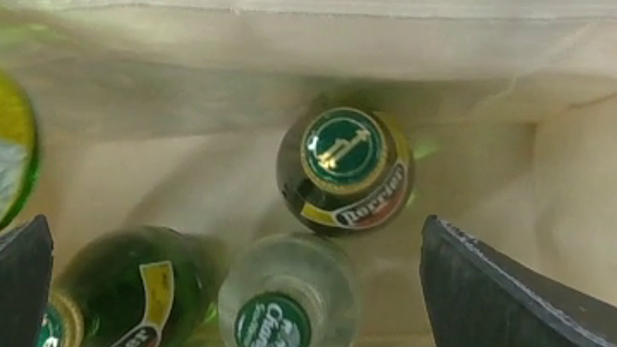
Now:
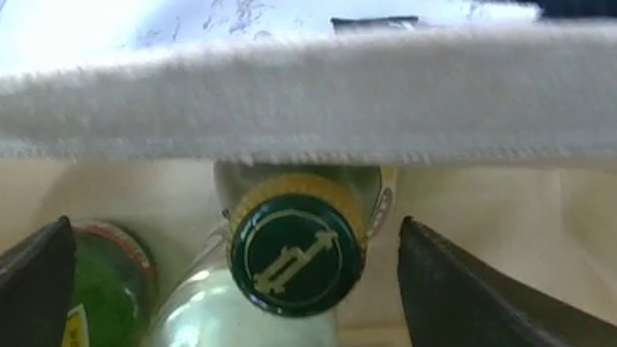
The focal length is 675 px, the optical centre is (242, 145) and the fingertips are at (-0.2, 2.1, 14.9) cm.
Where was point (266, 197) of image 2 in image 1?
[327, 114]
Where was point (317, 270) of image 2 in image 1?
[356, 154]
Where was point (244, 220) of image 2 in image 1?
[314, 125]
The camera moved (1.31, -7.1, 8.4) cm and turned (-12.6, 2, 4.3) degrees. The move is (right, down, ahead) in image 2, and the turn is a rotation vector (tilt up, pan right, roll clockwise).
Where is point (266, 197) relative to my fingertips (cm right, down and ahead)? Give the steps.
Match in image 1: (327, 114)
Lens distortion: small
Without the rotation = (327, 114) rotated by (12.6, -2, -4.3) degrees = (297, -44)
Shift in y = -44 - 197 = -241 px
Pixels from centre = -44 - 145 = -189 px
Depth = (focal length * move down - pixels from centre * move ahead) / shift = (675 * (-7.1) - (-189) * 8.4) / (-241) = (-4792.5 - (-1587.6)) / (-241) = -3204.9 / (-241) = 13.3 cm
Right of the camera = (x - centre x) * depth / focal length = (266 - 242) * 13.3 / 675 = 0.5 cm
Down from the camera = (y - centre y) * depth / focal length = (197 - 145) * 13.3 / 675 = 1.0 cm
From the fingertips = (right, down, depth) - fingertips = (0.5, 1.0, 13.3) - (-0.2, 2.1, 14.9) = (0.7, -1.1, -1.6) cm
Would the fingertips close on that exact spot? no
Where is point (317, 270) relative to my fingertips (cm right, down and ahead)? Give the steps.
Match in image 1: (356, 154)
Lens distortion: small
Without the rotation = (356, 154) rotated by (12.6, -2, -4.3) degrees = (329, -4)
Shift in y = -4 - 270 = -274 px
Pixels from centre = -4 - 145 = -149 px
Depth = (focal length * move down - pixels from centre * move ahead) / shift = (675 * (-7.1) - (-149) * 8.4) / (-274) = (-4792.5 - (-1251.6)) / (-274) = -3540.9 / (-274) = 12.9 cm
Right of the camera = (x - centre x) * depth / focal length = (317 - 242) * 12.9 / 675 = 1.4 cm
Down from the camera = (y - centre y) * depth / focal length = (270 - 145) * 12.9 / 675 = 2.4 cm
From the fingertips = (right, down, depth) - fingertips = (1.4, 2.4, 12.9) - (-0.2, 2.1, 14.9) = (1.6, 0.3, -2.0) cm
Would the fingertips close on that exact spot? maybe
